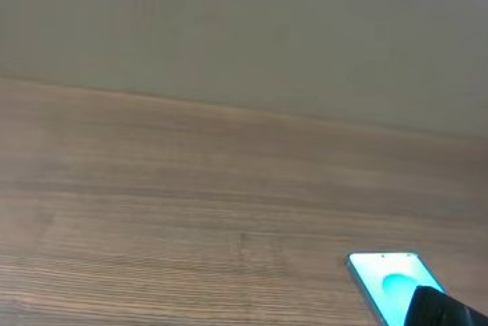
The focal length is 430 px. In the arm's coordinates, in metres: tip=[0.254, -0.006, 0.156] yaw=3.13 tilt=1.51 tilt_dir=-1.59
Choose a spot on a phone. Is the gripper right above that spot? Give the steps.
Phone: at (388, 273)
Where the gripper would land: below the image
Gap right in the image ~ 0.182 m
Gap up in the image ~ 0.196 m
Image right, in the arm's axes = (cos(yaw), sin(yaw)) = (cos(3.13), sin(3.13)) = (-1.000, 0.012)
Image up, in the arm's axes = (-sin(yaw), cos(yaw)) = (-0.012, -1.000)
Move = gap right * image right + gap up * image up = 0.182 * (-1.000, 0.012) + 0.196 * (-0.012, -1.000) = (-0.184, -0.194) m
Goal = tip + move = (0.254, -0.006) + (-0.184, -0.194) = (0.070, -0.200) m
Length of the move = sqrt((-0.184)**2 + (-0.194)**2) = 0.267 m
Lined up (within 0.02 m)? 0.267 >= 0.02, so no
